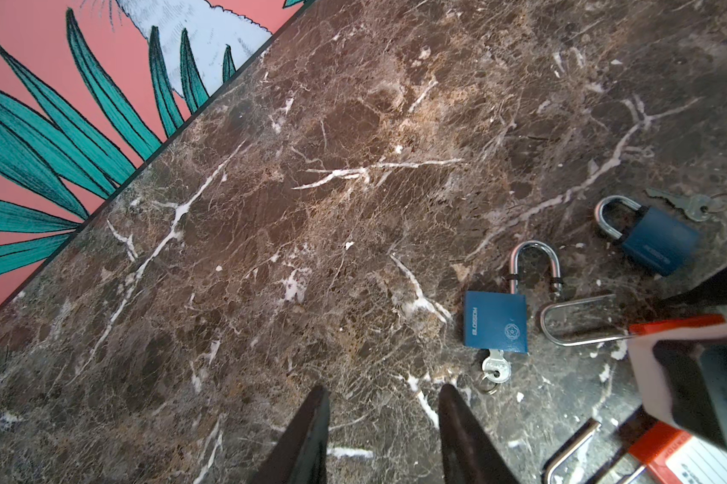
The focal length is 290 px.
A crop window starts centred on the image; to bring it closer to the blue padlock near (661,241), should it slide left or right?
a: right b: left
a
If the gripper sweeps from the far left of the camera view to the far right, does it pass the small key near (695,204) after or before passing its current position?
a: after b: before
a
